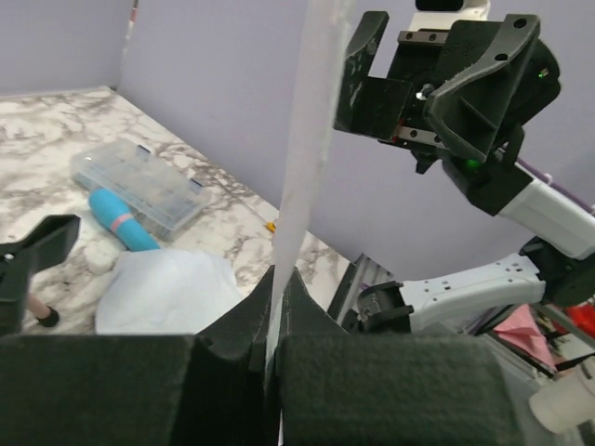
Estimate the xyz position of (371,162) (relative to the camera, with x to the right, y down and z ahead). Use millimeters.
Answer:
(150, -139, 774)

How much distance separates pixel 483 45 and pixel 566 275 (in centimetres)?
37.0

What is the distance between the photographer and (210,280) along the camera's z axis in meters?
0.551

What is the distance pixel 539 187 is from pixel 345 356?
17.70 inches

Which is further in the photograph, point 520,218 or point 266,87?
point 266,87

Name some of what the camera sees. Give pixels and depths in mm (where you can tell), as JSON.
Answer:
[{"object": "page", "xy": [311, 121]}, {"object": "clear plastic compartment box", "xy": [139, 180]}, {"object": "blue toy microphone", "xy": [120, 220], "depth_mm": 540}]

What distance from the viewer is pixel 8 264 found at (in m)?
0.207

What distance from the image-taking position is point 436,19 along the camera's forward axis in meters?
0.298

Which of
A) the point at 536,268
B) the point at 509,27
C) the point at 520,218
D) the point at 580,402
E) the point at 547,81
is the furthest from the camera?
the point at 580,402

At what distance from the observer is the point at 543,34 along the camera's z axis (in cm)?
58.7

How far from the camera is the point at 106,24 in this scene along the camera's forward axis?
0.788m

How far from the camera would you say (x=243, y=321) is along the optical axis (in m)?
0.088

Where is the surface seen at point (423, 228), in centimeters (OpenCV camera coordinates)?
(26.8, 0.1, 79.3)

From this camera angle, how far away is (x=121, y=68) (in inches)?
35.33

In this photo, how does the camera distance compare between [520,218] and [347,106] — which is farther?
[520,218]

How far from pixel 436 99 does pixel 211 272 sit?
0.442 metres

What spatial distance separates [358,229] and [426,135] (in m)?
0.566

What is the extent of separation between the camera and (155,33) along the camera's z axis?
830 mm
